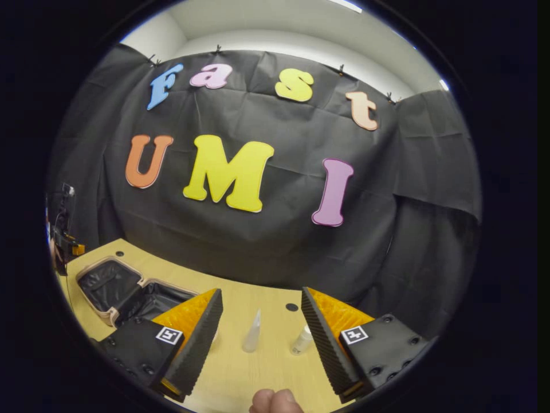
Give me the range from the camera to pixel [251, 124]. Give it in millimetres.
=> ~724 millimeters
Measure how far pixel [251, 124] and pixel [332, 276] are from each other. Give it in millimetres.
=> ~906 millimeters
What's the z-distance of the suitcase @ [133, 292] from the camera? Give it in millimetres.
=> ~375 millimeters
